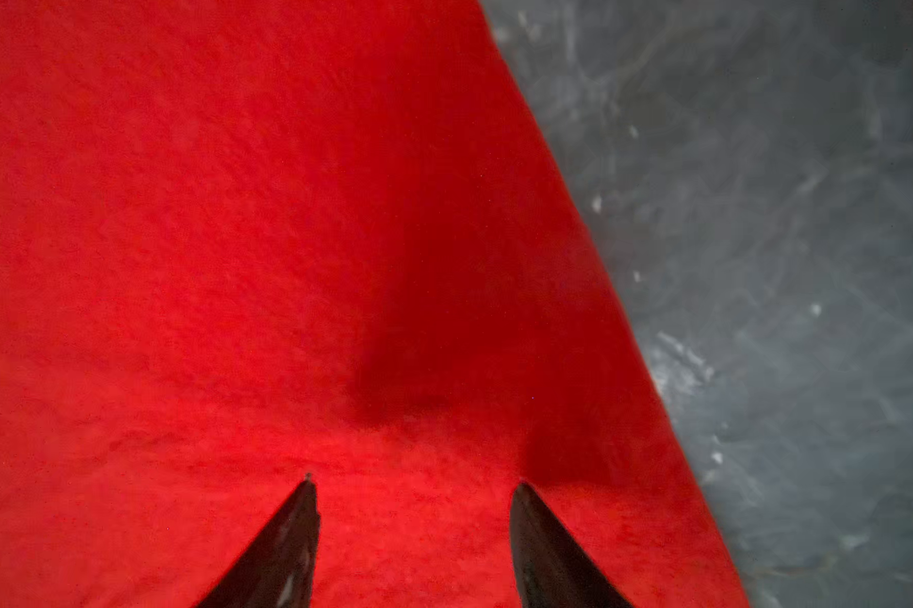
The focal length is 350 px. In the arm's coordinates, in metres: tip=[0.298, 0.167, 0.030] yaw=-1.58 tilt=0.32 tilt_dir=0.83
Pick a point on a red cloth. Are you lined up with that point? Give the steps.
Red cloth: pixel (416, 482)
Going straight down, the gripper lands at: (426, 453)
Offset right in the image ≈ -0.003 m
Offset up in the image ≈ -0.011 m
Image right, in the arm's axes = (cos(yaw), sin(yaw)) = (cos(-1.58), sin(-1.58)) = (-0.009, -1.000)
Image up, in the arm's axes = (-sin(yaw), cos(yaw)) = (1.000, -0.009)
Move = offset right * image right + offset up * image up = -0.003 * (-0.009, -1.000) + (-0.011) * (1.000, -0.009) = (-0.011, 0.003) m
Target = tip + move = (0.298, 0.167) + (-0.011, 0.003) = (0.287, 0.170) m
Length of the move = sqrt((-0.011)^2 + 0.003^2) = 0.011 m
Lined up (within 0.02 m)? 0.011 < 0.02, so yes
